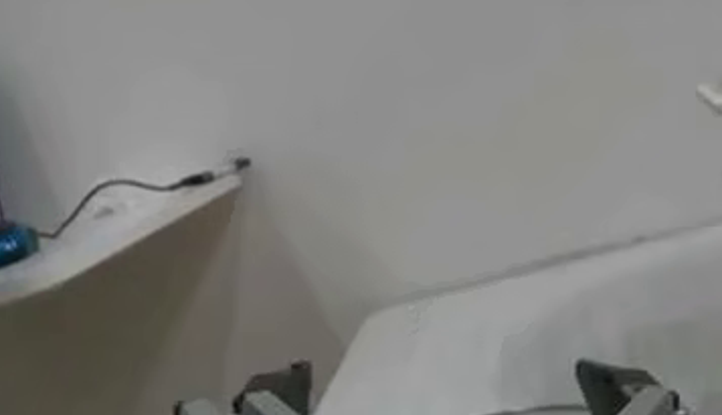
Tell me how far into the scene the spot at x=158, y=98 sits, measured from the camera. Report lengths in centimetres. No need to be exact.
79
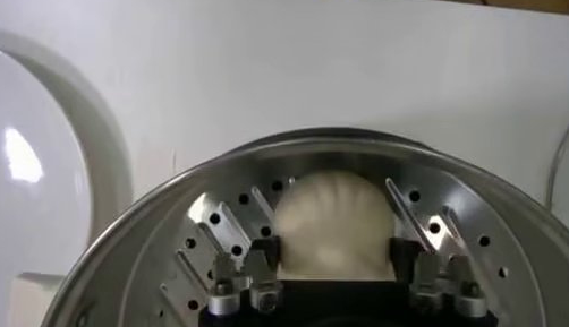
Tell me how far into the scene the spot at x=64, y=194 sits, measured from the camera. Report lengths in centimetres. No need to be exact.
39
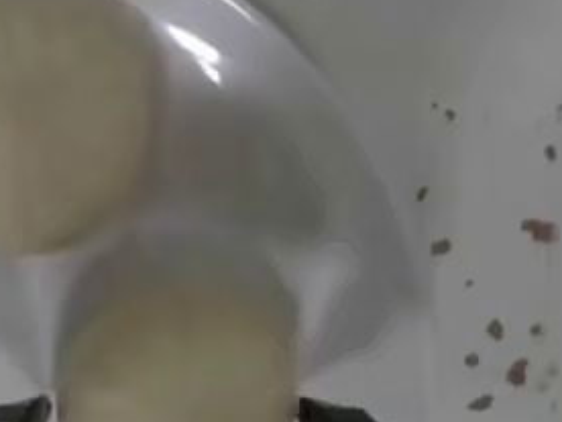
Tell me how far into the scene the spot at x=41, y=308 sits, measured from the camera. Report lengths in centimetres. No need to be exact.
22
